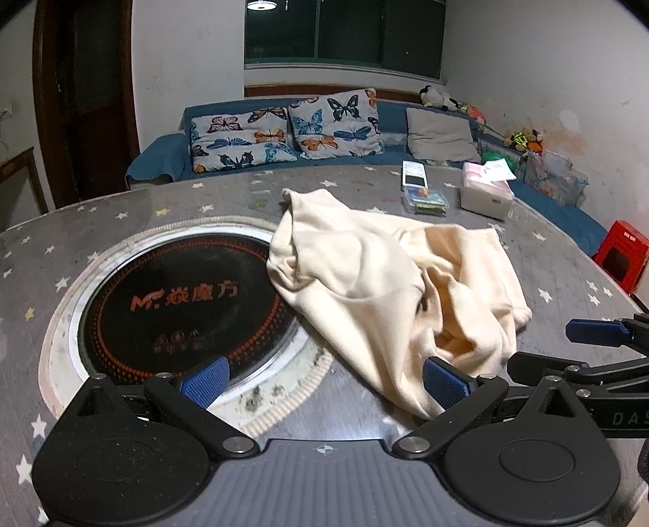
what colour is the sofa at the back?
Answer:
blue
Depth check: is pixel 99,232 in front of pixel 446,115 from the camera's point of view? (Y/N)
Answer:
Y.
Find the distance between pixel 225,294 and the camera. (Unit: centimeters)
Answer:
27.7 centimetres or so.
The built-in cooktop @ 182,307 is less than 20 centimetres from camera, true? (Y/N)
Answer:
N.
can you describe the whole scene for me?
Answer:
a crumpled cream cloth lies on a round table with a grey, star-patterned cover and a black circular panel set into it. behind the table is a blue sofa with butterfly-print cushions, a grey cushion and some soft toys, under a dark window. two black grippers with blue pads reach in from the bottom and right edges.
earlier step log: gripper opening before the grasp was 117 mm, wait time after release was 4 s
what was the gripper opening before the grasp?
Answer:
117 mm
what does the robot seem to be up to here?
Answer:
handling or folding a cream cloth
